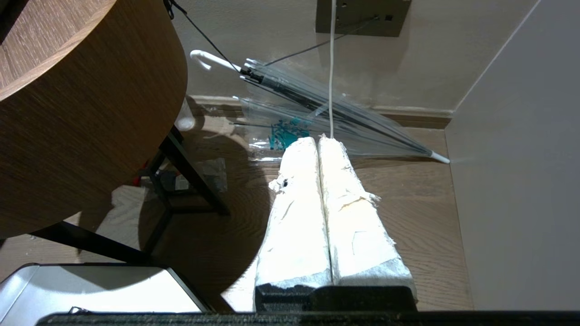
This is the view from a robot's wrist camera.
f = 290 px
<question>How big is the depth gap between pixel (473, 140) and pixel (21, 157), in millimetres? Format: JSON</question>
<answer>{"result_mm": 442}</answer>
